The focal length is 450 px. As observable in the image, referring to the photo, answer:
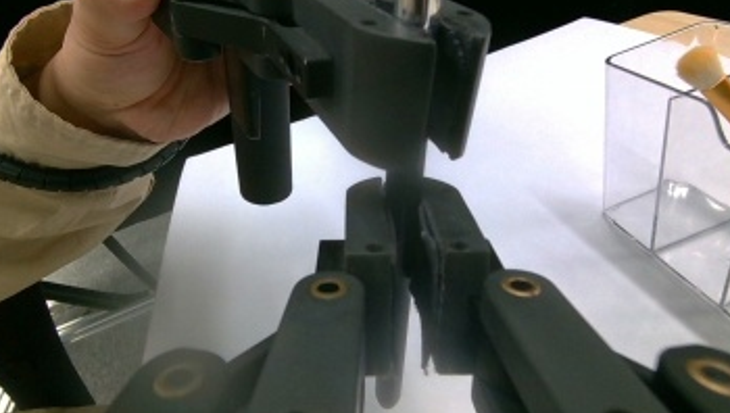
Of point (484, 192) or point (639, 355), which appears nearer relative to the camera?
point (639, 355)

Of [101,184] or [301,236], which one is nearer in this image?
[101,184]

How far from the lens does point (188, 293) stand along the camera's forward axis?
328 millimetres

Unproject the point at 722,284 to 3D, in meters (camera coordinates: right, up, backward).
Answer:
(0.161, -0.035, -0.205)

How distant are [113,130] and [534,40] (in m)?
0.46

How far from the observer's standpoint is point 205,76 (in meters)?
0.19

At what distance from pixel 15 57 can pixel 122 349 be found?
1.36m

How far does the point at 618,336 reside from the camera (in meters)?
0.22

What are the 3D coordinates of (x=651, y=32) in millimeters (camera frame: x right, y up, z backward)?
(314, 191, -488)

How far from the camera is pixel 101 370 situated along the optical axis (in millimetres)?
1285

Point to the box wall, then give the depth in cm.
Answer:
(689, 180), 19.7 cm

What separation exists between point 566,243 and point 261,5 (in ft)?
0.76

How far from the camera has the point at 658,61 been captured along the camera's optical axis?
0.734 ft

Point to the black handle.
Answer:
[403, 184]

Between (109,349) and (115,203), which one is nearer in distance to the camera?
(115,203)

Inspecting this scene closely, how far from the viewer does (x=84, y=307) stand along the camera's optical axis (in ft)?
4.91

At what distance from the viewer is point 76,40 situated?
0.16 metres

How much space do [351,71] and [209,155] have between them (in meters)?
0.46

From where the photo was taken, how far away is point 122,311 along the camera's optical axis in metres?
1.44
